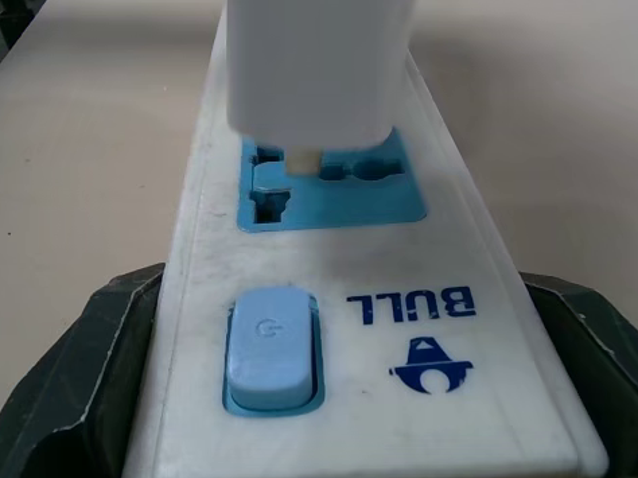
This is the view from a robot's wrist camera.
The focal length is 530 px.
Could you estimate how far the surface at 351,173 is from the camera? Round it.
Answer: 0.09 m
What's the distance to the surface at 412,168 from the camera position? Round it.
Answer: 0.10 m
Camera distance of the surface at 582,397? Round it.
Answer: 0.07 m
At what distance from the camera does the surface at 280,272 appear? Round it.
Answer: 0.08 m
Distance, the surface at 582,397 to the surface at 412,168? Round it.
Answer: 0.05 m
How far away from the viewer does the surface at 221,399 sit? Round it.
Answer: 0.06 m
